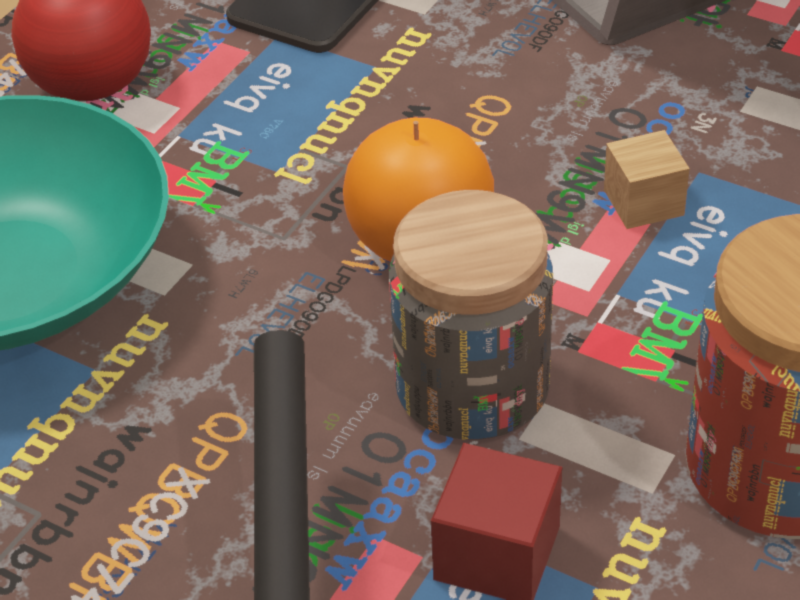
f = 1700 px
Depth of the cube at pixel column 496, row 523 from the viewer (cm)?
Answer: 69.0
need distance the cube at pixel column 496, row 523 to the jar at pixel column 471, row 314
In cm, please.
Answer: 8.9
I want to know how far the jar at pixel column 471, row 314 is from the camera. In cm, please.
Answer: 71.7
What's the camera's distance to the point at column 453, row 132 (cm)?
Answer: 83.1
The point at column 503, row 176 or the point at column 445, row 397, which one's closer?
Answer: point at column 445, row 397
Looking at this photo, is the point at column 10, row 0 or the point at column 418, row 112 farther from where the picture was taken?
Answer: point at column 10, row 0
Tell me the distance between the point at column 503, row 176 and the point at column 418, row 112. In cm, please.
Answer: 7.2
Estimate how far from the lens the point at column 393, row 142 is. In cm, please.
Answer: 82.3
